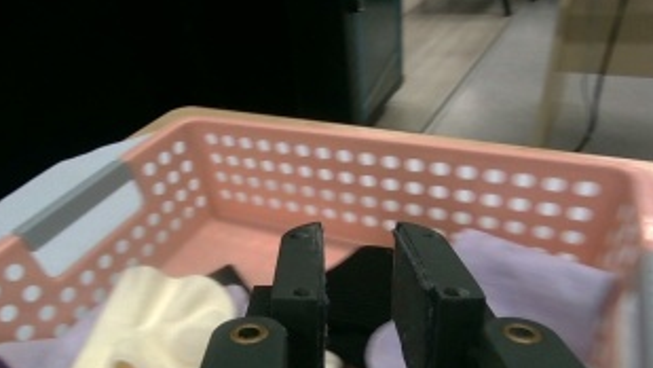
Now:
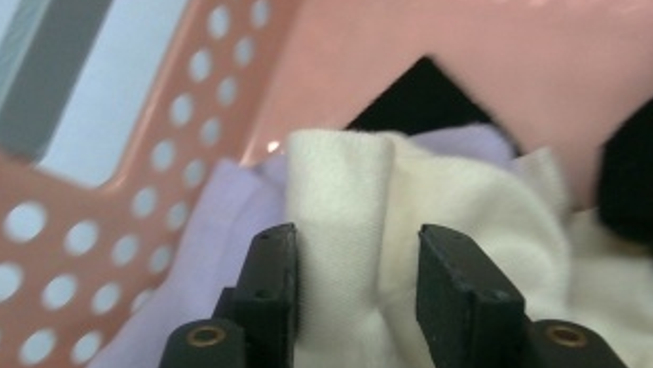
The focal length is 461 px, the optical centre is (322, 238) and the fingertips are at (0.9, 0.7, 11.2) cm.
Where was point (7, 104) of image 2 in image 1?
[35, 226]
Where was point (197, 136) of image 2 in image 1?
[107, 277]
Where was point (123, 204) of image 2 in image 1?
[58, 289]
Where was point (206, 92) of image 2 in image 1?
[120, 259]
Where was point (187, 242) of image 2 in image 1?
[76, 327]
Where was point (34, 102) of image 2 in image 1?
[46, 229]
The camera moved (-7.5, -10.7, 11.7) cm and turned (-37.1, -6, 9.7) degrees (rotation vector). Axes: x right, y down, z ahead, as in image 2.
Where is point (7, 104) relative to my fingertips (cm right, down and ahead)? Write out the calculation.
Same point in image 1: (35, 226)
Lens distortion: small
Without the rotation = (35, 226) rotated by (37.1, 6, -9.7) degrees = (19, -54)
Disparity in y = -54 - 104 = -158 px
Pixels from centre = -54 - 238 = -292 px
Depth = (focal length * move down - pixels from centre * move ahead) / disparity = (461 * (-10.7) - (-292) * 11.7) / (-158) = (-4932.7 - (-3416.4)) / (-158) = -1516.3 / (-158) = 9.6 cm
Right of the camera = (x - centre x) * depth / focal length = (7 - 322) * 9.6 / 461 = -6.6 cm
Down from the camera = (y - centre y) * depth / focal length = (104 - 238) * 9.6 / 461 = -2.8 cm
From the fingertips = (right, down, depth) - fingertips = (-6.6, -2.8, 9.6) - (0.9, 0.7, 11.2) = (-7.5, -3.5, -1.6) cm
Between the fingers? no
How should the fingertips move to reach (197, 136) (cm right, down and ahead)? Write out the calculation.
Same point in image 1: (107, 277)
Lens distortion: small
Without the rotation = (107, 277) rotated by (37.1, 6, -9.7) degrees = (121, -6)
Disparity in y = -6 - 136 = -142 px
Pixels from centre = -6 - 238 = -244 px
Depth = (focal length * move down - pixels from centre * move ahead) / disparity = (461 * (-10.7) - (-244) * 11.7) / (-142) = (-4932.7 - (-2854.8)) / (-142) = -2077.9 / (-142) = 14.6 cm
Right of the camera = (x - centre x) * depth / focal length = (197 - 322) * 14.6 / 461 = -4.0 cm
Down from the camera = (y - centre y) * depth / focal length = (136 - 238) * 14.6 / 461 = -3.2 cm
From the fingertips = (right, down, depth) - fingertips = (-4.0, -3.2, 14.6) - (0.9, 0.7, 11.2) = (-4.9, -3.9, 3.4) cm
Between the fingers? no
